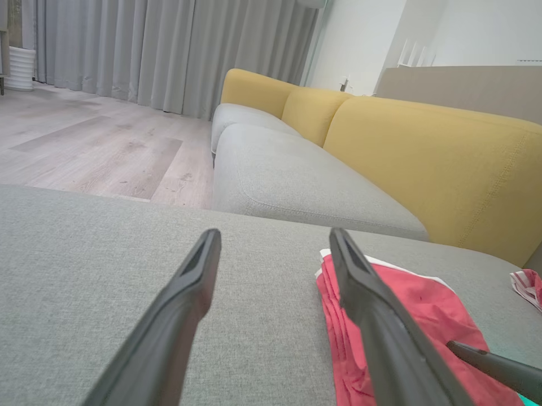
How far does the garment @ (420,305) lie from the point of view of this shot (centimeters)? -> Around 24.7 centimeters.
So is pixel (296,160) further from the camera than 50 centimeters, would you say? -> Yes.
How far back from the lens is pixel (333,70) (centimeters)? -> Around 253.0 centimeters.
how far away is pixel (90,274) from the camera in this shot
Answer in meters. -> Around 0.231 meters.
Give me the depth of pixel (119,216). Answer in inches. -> Around 13.2 inches.
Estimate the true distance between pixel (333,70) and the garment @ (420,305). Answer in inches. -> Around 104.7 inches.
